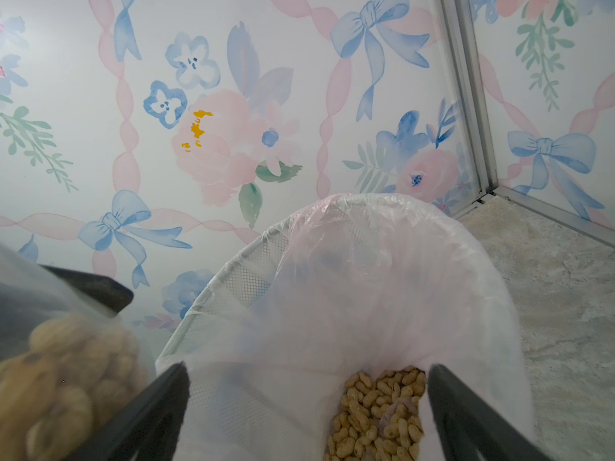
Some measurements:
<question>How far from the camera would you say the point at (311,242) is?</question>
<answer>282 millimetres</answer>
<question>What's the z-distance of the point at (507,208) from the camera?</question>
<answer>489 millimetres</answer>
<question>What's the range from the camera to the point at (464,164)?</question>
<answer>582 millimetres</answer>
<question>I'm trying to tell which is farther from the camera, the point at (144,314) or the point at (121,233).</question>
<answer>The point at (144,314)</answer>
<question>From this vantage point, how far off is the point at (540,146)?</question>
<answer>414 millimetres</answer>
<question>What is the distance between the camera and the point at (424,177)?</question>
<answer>577 millimetres</answer>
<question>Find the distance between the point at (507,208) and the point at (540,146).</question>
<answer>115 millimetres</answer>
